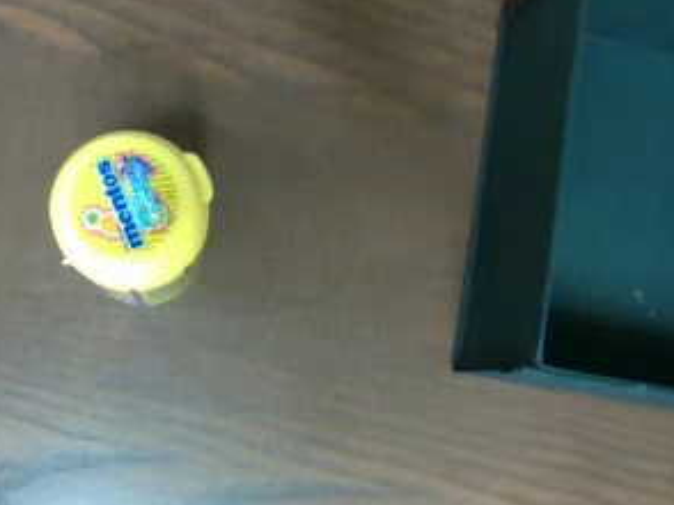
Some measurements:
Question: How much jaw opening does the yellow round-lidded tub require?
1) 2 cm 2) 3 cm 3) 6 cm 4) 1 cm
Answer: 3) 6 cm

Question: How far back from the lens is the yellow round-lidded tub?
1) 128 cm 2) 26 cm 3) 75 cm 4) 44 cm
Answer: 2) 26 cm

